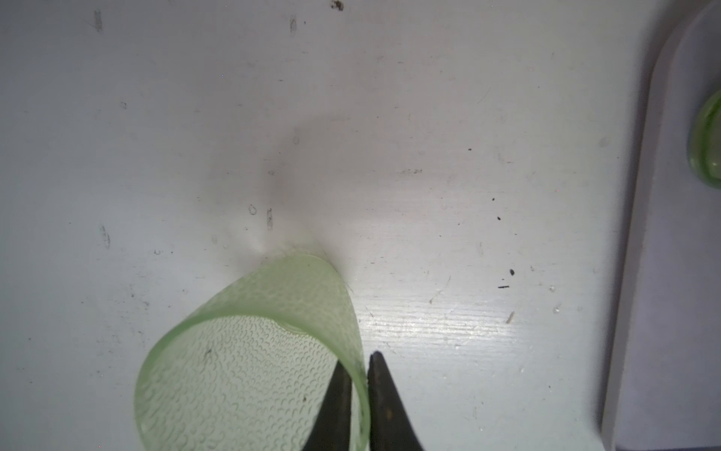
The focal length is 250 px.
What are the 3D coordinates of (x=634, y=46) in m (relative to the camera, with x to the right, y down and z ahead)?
(0.136, -0.080, 0.125)

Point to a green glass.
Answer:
(250,375)

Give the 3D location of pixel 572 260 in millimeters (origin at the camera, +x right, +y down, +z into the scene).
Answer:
(124, 22, 148)

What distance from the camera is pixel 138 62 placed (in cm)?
13.0

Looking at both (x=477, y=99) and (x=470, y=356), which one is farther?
(x=470, y=356)

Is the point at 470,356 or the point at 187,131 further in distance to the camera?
the point at 470,356

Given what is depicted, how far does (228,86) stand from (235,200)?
56 mm

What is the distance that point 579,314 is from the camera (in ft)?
0.509

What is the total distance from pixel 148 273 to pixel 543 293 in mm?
237

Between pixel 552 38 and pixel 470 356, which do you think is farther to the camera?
pixel 470 356

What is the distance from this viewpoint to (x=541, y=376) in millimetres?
164

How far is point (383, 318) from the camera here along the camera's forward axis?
0.158 m

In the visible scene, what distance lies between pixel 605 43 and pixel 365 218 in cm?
14.5

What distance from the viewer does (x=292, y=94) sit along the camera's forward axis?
0.435 ft

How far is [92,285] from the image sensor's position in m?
0.154

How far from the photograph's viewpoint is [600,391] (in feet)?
0.544

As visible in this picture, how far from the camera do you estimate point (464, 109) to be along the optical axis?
133 millimetres

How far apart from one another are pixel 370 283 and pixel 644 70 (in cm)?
17.5
